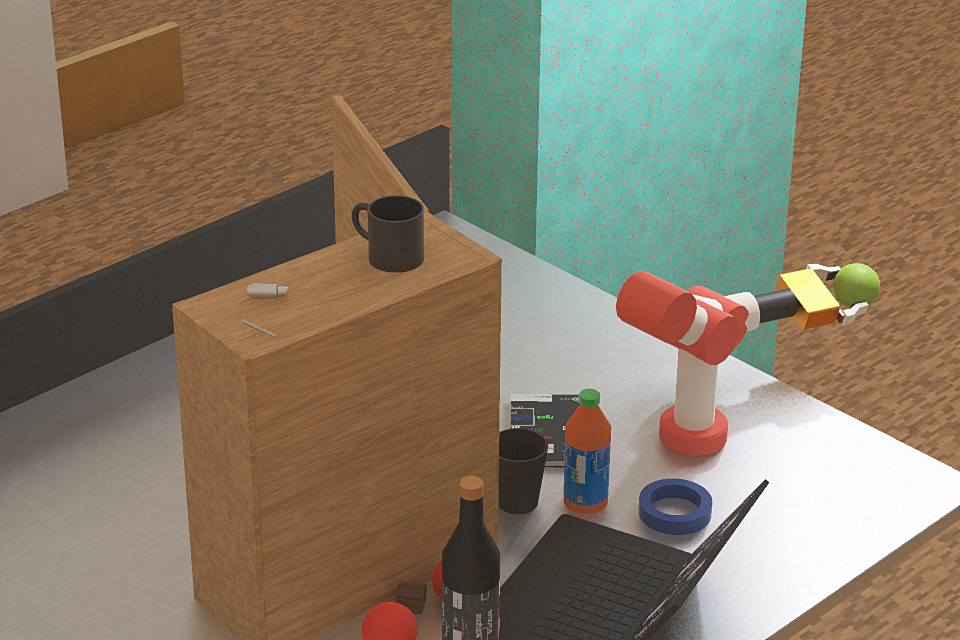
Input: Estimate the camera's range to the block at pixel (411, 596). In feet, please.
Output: Around 10.2 feet
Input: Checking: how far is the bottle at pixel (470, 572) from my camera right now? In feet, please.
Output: Around 9.5 feet
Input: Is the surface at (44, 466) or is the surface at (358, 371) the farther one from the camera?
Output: The surface at (44, 466)
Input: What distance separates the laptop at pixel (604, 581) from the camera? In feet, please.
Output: Around 10.4 feet
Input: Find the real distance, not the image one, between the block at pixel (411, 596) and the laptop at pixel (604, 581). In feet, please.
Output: Around 0.9 feet
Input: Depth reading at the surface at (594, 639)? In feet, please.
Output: Around 10.0 feet
